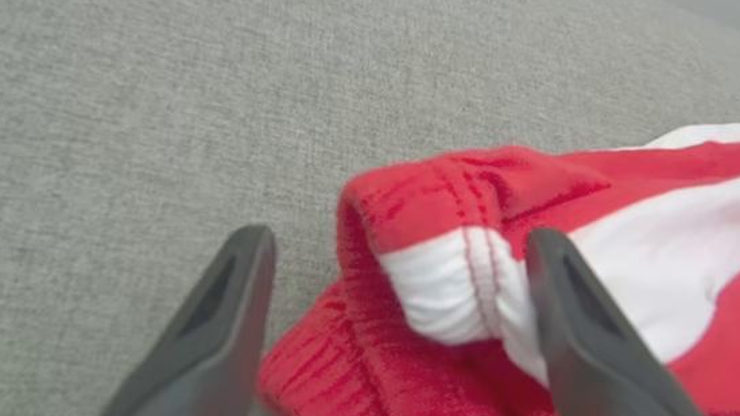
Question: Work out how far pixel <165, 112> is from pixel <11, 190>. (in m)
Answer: I'd say 0.041 metres.

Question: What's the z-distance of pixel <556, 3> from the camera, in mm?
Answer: Roughly 275 millimetres.

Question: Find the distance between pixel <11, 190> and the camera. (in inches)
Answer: That's 5.7 inches.

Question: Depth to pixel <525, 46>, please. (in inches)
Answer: 9.6 inches.

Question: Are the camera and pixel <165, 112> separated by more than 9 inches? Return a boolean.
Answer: False

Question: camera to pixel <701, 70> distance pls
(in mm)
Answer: It's roughly 276 millimetres from the lens.

